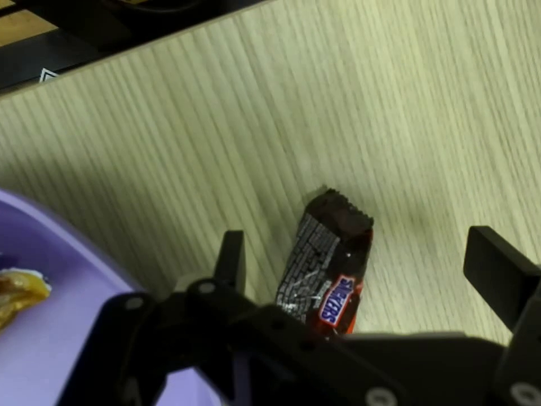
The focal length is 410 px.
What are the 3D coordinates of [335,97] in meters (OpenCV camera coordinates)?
(0.028, -0.045, 0.176)

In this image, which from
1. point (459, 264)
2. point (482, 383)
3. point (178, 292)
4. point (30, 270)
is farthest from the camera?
point (459, 264)

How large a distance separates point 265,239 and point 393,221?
0.059 metres

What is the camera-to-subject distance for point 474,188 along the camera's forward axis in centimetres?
18.6

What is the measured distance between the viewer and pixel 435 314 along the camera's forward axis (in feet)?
0.642

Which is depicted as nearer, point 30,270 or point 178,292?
point 178,292

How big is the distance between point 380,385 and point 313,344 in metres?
0.018

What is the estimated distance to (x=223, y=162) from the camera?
0.177m

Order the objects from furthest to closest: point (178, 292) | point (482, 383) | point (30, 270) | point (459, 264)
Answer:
point (459, 264)
point (30, 270)
point (178, 292)
point (482, 383)

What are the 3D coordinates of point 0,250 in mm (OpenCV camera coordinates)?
(-114, 20, 177)

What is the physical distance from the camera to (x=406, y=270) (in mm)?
191

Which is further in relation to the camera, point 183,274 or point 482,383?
point 183,274

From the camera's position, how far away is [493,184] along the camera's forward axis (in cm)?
18.7

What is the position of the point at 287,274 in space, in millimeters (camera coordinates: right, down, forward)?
(7, 31, 175)

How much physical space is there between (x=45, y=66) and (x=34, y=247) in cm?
76.6

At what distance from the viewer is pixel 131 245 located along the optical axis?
18.0cm

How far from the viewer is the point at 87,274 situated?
0.180 m

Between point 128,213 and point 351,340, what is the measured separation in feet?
0.382

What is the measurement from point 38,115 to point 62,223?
47mm

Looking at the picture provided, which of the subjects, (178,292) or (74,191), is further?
(74,191)

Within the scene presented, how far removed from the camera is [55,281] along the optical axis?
180 millimetres

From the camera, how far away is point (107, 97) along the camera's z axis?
17.0cm
